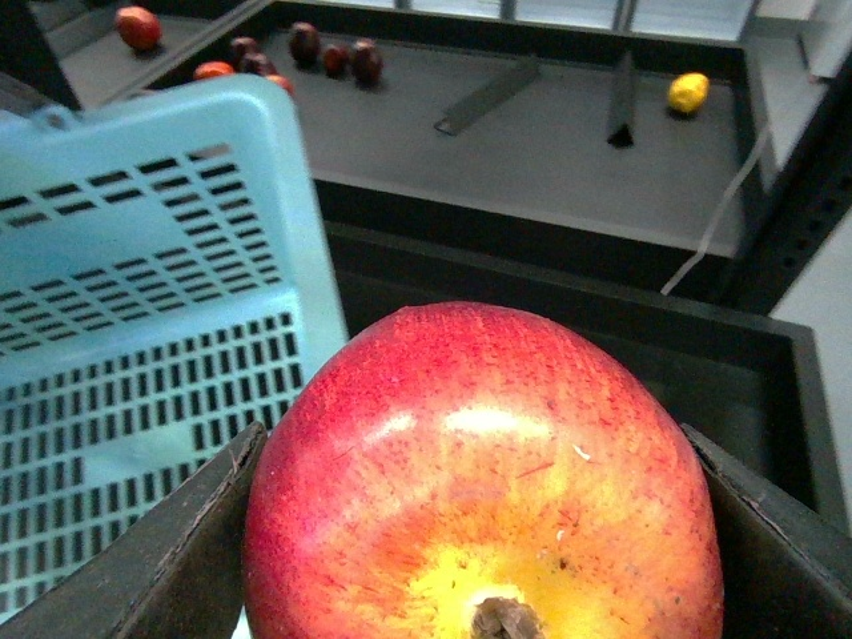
In the gripper's camera frame, the direction toward the red apple located at (479, 441) is up.
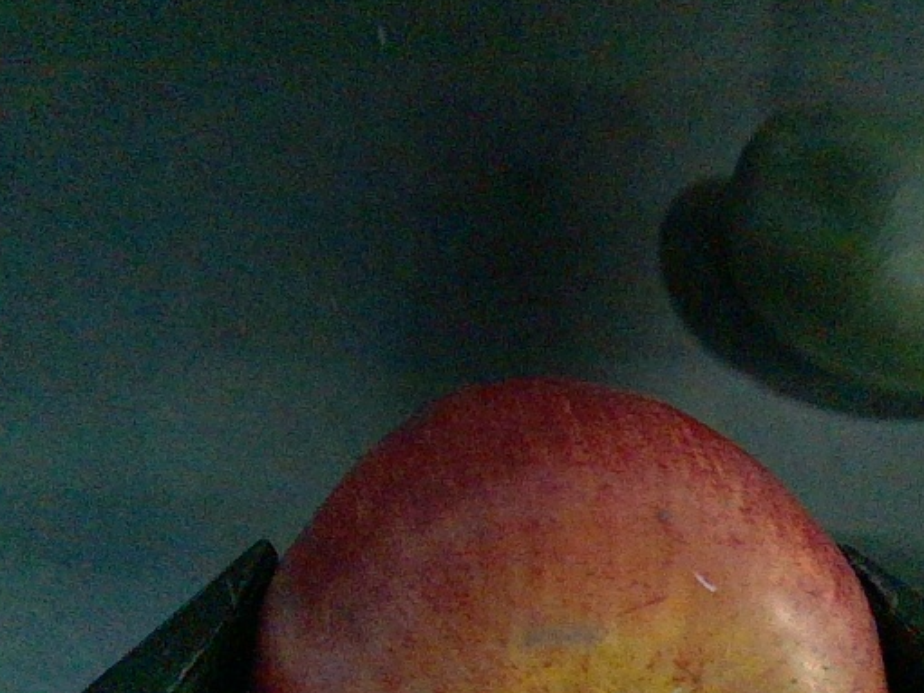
In the gripper's camera frame, the direction toward the dull green fruit is up.
